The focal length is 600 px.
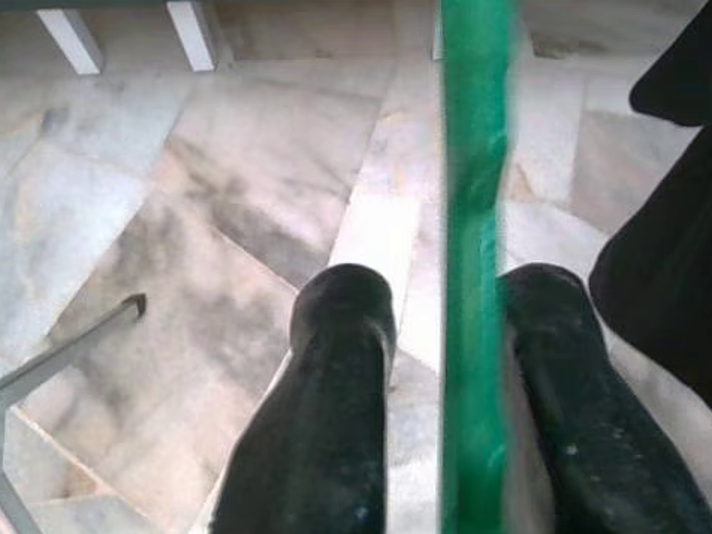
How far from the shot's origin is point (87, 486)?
2.406 ft

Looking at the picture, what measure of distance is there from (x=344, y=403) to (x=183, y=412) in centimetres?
75.5

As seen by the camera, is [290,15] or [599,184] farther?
[290,15]

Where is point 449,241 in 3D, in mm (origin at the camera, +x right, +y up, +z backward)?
(13, 4, -86)

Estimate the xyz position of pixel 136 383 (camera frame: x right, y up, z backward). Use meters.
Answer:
(-0.282, -0.151, -0.788)

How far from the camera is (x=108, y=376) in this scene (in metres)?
0.80

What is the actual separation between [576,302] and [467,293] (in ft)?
0.05

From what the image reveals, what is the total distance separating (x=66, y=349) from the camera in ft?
2.11

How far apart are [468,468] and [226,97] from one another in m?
0.98

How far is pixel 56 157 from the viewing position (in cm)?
95.0

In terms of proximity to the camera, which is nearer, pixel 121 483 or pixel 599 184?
pixel 121 483

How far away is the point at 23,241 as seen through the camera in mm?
892

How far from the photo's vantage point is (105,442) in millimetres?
756

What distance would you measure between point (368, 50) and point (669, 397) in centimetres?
70.1

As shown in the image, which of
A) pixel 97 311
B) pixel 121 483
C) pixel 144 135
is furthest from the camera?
pixel 144 135

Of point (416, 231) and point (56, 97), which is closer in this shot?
point (416, 231)

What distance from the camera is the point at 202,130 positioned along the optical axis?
37.69 inches

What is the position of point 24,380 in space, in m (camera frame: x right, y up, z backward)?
(-0.295, -0.102, -0.548)

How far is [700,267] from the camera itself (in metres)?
0.48

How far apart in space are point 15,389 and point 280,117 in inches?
22.66

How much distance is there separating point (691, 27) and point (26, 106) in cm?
98.4

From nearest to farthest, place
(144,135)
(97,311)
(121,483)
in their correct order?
1. (121,483)
2. (97,311)
3. (144,135)

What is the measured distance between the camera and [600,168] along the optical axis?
2.896 ft
